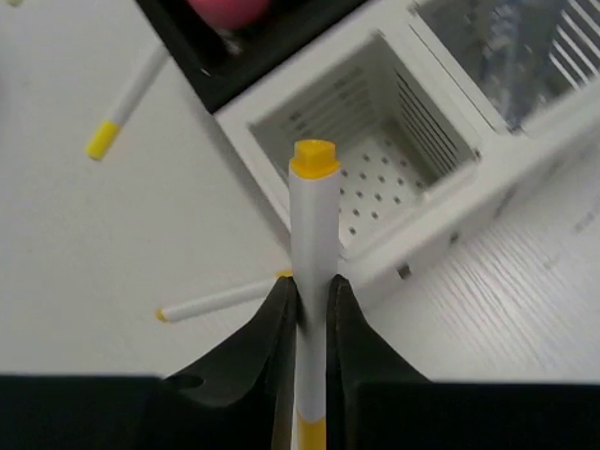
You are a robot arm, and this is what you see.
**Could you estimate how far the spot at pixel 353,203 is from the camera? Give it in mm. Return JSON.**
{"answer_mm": 327}

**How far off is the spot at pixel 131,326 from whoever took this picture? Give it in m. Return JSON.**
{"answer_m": 0.375}

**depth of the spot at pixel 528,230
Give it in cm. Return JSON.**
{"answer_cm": 31.7}

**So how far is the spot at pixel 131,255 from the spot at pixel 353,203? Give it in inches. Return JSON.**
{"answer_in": 6.9}

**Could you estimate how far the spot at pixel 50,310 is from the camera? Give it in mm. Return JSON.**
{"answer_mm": 395}

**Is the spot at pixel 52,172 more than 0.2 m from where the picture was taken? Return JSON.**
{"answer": true}

